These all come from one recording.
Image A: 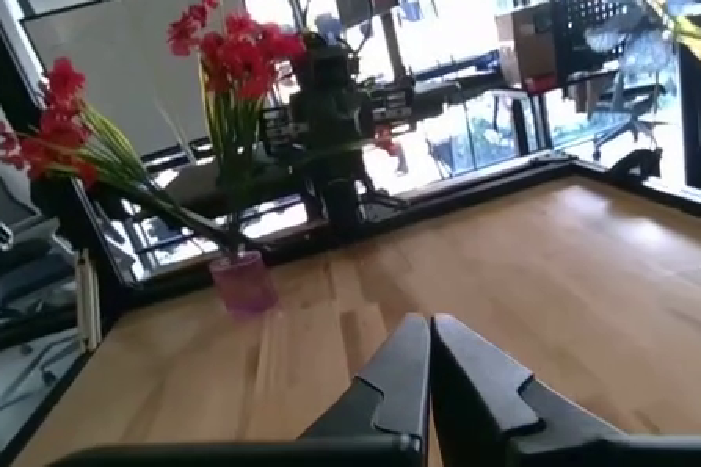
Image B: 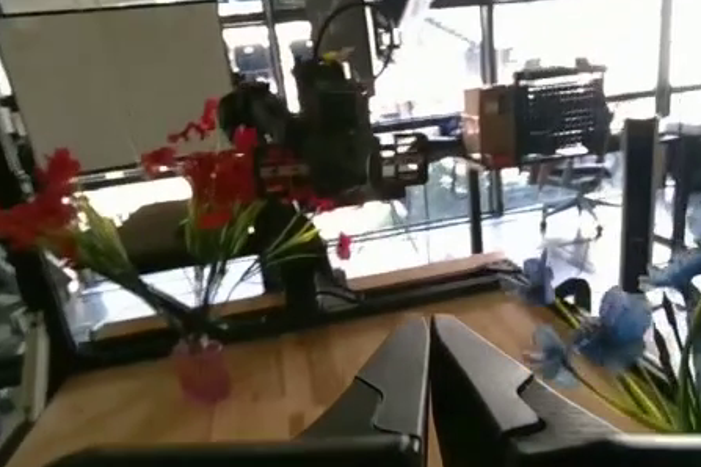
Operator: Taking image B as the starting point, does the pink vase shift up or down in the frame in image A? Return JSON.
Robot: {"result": "up"}
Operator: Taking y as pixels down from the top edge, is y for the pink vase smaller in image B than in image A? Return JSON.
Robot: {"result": "no"}
